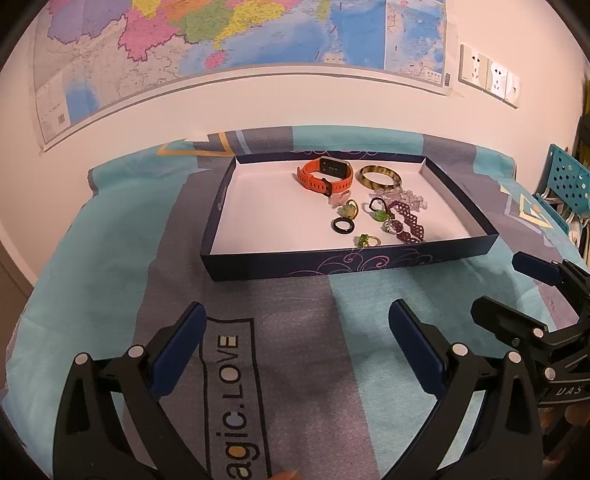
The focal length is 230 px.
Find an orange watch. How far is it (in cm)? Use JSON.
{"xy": [326, 165], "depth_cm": 29.8}
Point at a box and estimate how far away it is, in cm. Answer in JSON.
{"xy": [267, 227], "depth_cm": 22.8}
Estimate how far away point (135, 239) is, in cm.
22.1
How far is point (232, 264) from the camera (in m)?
0.169
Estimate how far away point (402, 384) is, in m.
0.117
